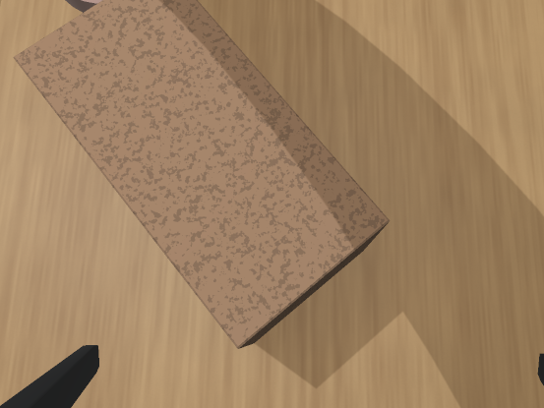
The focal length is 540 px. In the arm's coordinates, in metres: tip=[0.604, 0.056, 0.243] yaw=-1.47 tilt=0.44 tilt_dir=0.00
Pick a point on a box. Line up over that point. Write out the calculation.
Box: pixel (204, 152)
Spot straight below the gripper: (304, 342)
Offset right in the picture ≈ -0.048 m
Offset up in the picture ≈ 0.080 m
Picture right, in the arm's axes = (cos(yaw), sin(yaw)) = (cos(-1.47), sin(-1.47)) = (0.101, -0.995)
Picture up, in the arm's axes = (-sin(yaw), cos(yaw)) = (0.995, 0.101)
Move = offset right * picture right + offset up * picture up = -0.048 * (0.101, -0.995) + 0.080 * (0.995, 0.101) = (0.075, 0.056) m
Target = tip + move = (0.604, 0.056) + (0.075, 0.056) = (0.679, 0.112) m
Distance to move = sqrt(0.075^2 + 0.056^2) = 0.094 m
Already lined up (within 0.02 m)? 0.094 >= 0.02, so no
